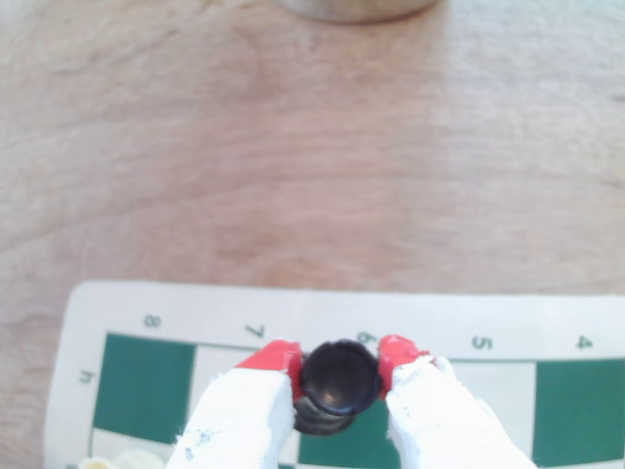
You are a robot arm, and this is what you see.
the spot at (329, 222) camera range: 19.0 centimeters
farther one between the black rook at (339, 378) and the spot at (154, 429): the spot at (154, 429)
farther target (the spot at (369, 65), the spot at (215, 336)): the spot at (369, 65)
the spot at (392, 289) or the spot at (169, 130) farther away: the spot at (169, 130)
